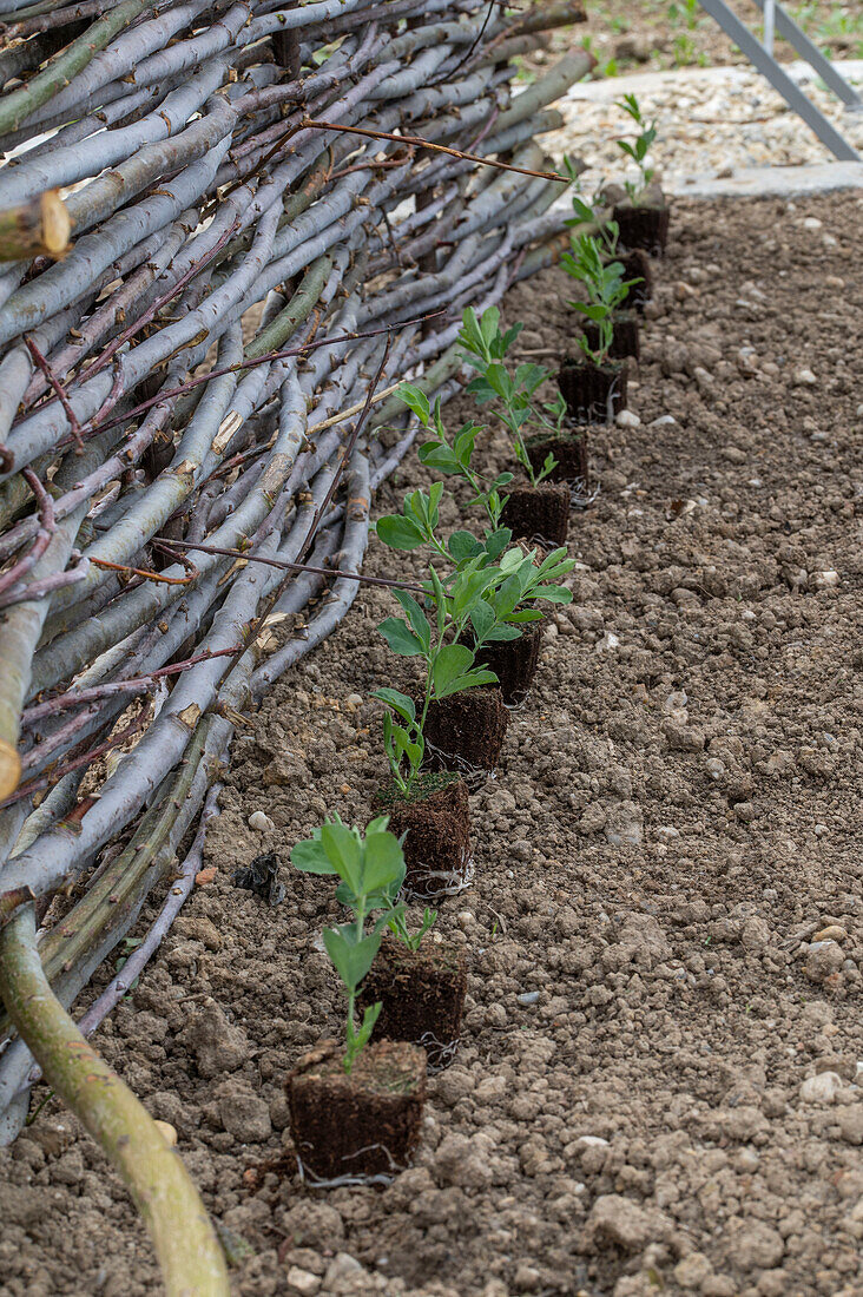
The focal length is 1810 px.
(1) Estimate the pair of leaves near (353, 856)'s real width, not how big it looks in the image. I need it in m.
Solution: 0.026 m
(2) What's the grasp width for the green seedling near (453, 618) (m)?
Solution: 0.057 m
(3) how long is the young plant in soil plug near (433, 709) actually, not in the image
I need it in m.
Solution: 0.178 m
